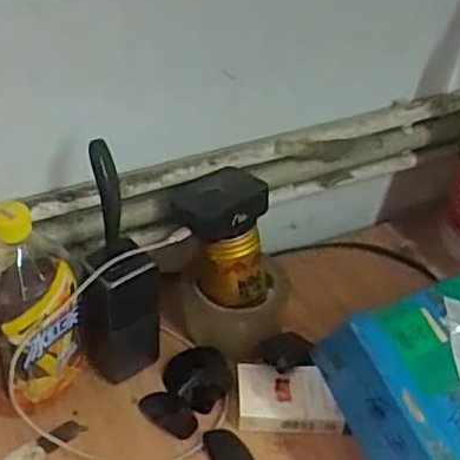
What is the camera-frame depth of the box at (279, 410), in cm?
62.1
